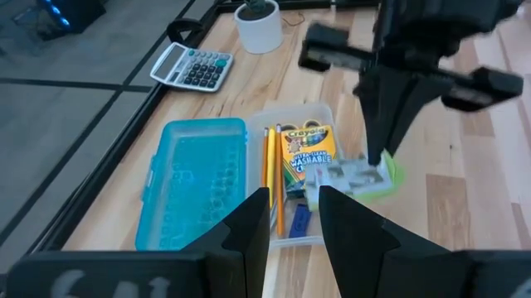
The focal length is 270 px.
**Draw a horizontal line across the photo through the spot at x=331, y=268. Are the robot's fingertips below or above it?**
above

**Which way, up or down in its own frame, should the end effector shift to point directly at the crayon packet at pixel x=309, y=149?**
down

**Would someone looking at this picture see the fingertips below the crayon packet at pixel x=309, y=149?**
yes

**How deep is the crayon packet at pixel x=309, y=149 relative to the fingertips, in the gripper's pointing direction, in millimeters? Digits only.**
253

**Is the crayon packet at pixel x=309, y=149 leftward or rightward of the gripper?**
right

